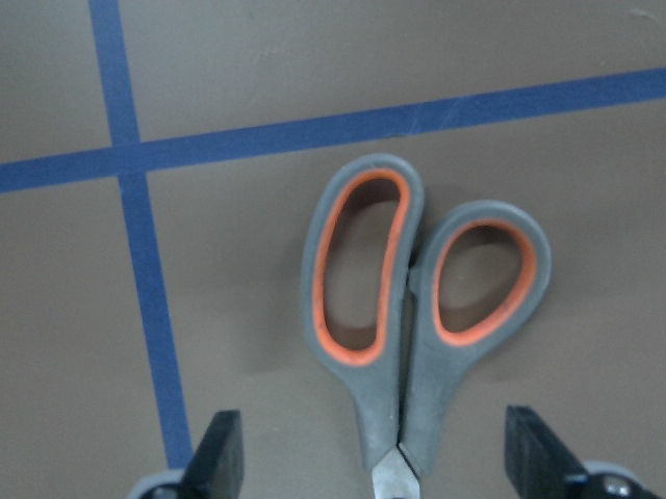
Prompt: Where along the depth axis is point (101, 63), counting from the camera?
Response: 16.5 cm

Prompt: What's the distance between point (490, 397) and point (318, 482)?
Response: 6.8 cm

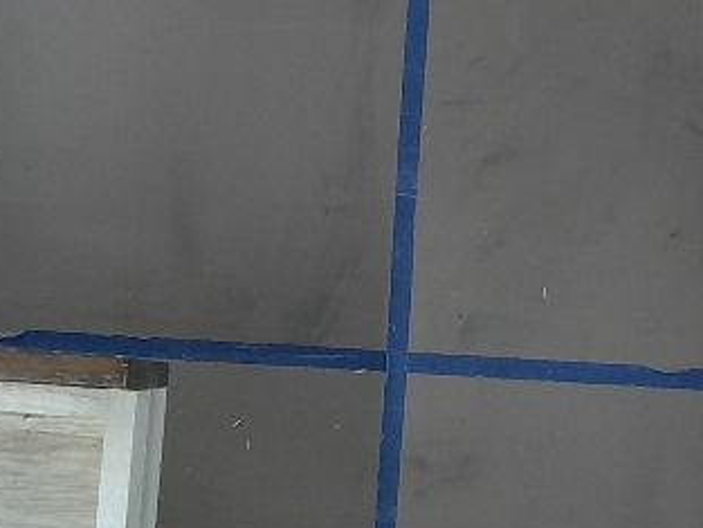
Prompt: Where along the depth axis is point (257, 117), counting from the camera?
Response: 48.4 cm

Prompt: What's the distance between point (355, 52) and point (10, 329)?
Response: 20.4 cm

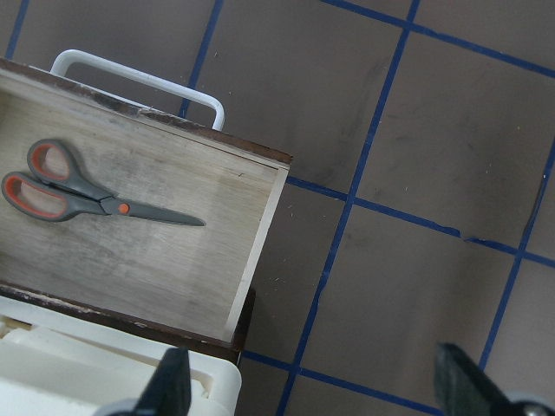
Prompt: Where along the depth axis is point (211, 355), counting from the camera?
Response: 32.3 cm

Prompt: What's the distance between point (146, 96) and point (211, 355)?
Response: 35.5 cm

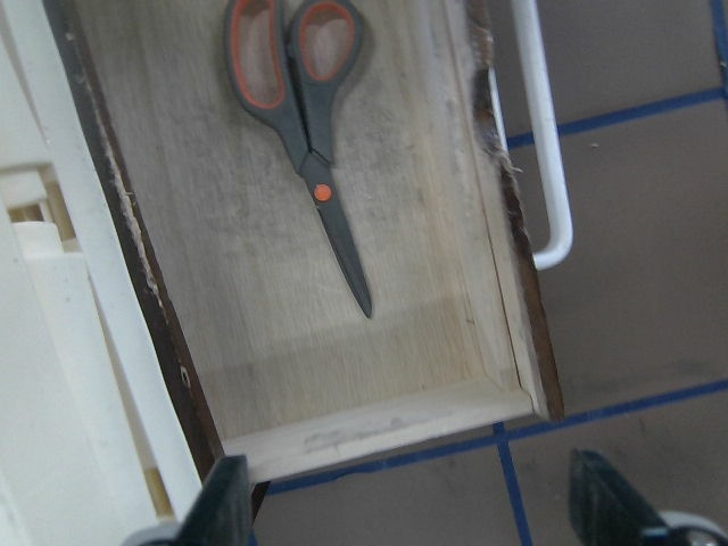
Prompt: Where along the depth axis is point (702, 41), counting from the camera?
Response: 41.1 cm

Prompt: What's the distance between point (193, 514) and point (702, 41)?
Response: 48.4 cm

